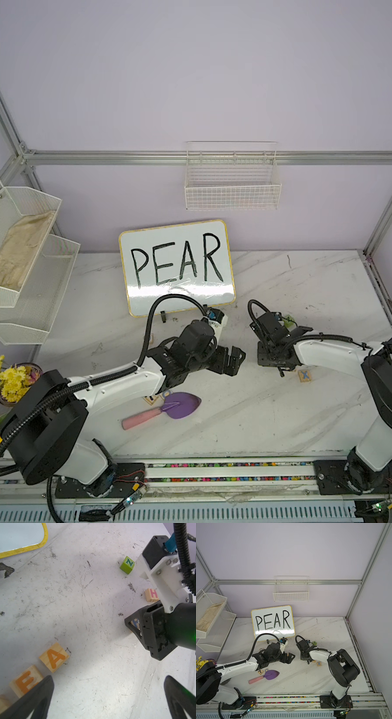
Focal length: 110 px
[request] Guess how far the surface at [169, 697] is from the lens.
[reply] Looks like 0.083 metres.
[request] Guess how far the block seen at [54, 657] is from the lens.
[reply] Looks like 0.172 metres.
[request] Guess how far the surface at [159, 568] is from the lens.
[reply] Looks like 0.139 metres.
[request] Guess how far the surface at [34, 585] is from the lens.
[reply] Looks like 0.208 metres.
